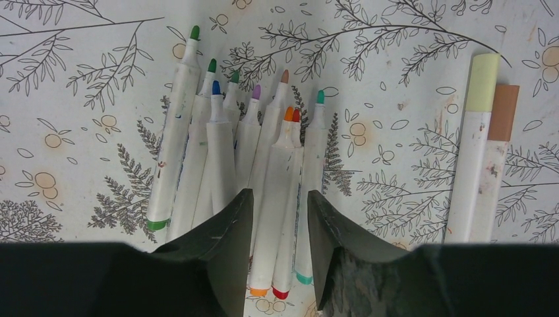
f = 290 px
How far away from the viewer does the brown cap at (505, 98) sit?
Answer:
Around 0.153 metres.
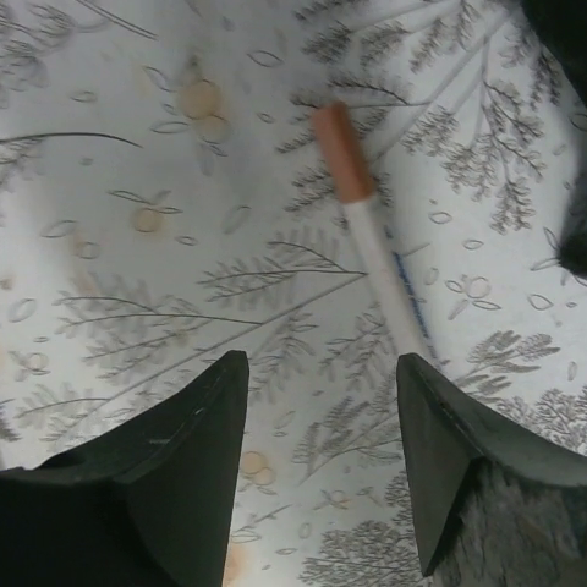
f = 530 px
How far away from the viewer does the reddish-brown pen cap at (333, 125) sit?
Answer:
Around 0.167 metres.
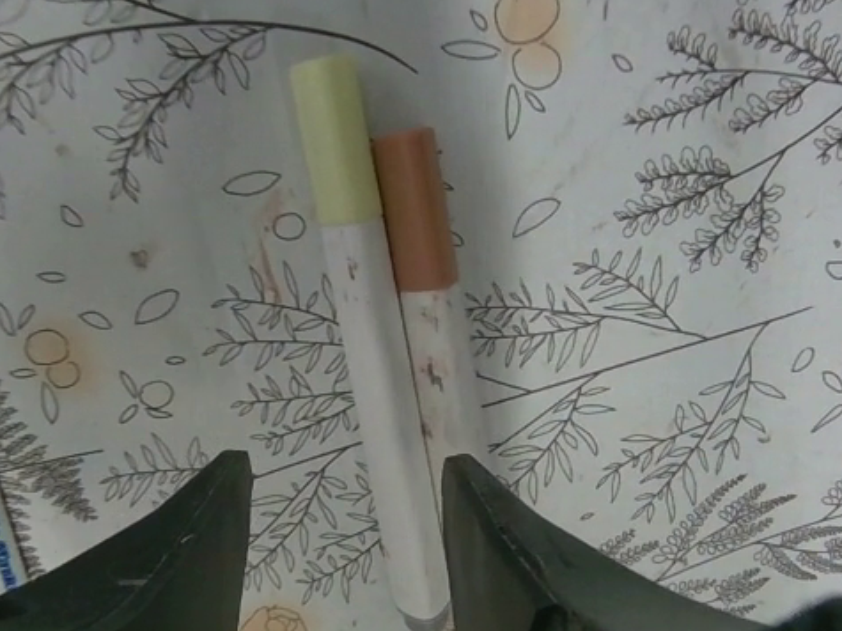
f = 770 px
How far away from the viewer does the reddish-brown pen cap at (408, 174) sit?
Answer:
Around 0.145 metres.
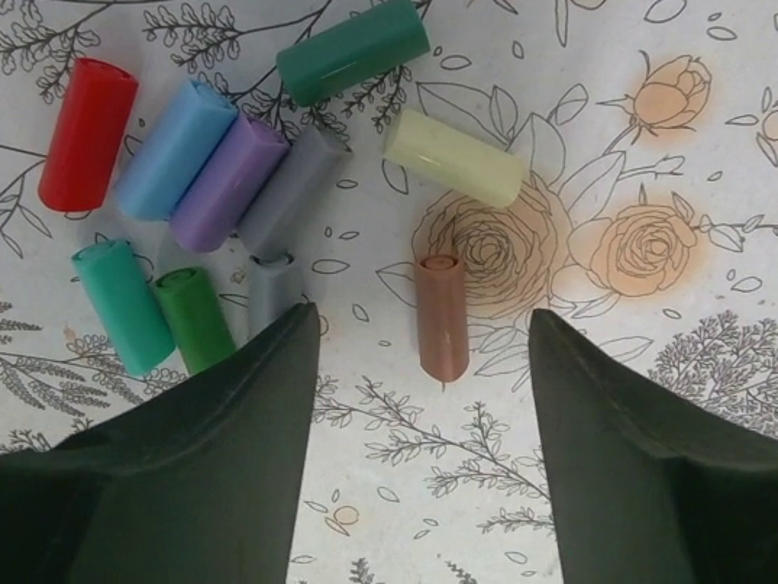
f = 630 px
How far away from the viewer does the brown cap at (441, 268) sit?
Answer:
Around 0.148 metres.
